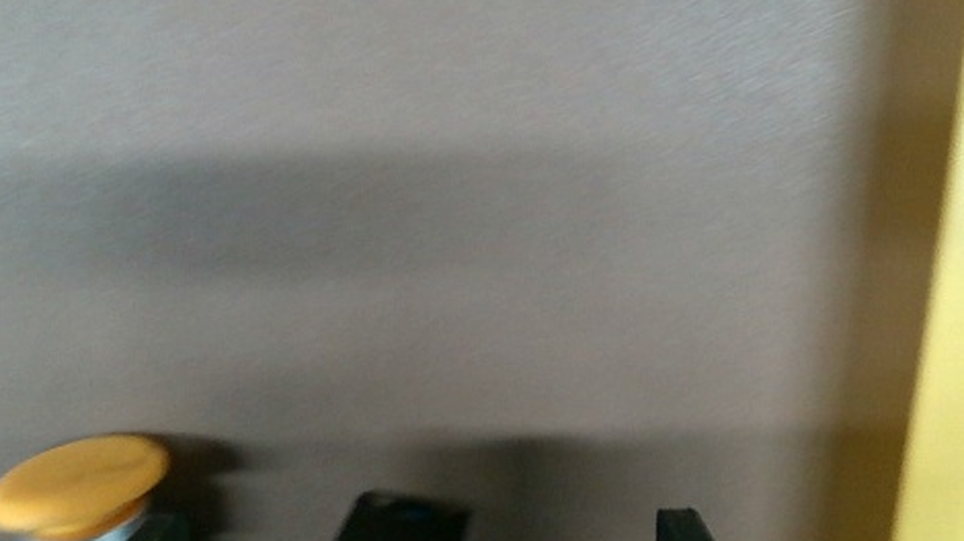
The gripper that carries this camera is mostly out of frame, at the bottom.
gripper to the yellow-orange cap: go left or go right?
Left

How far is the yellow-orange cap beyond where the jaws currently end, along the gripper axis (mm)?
20 mm

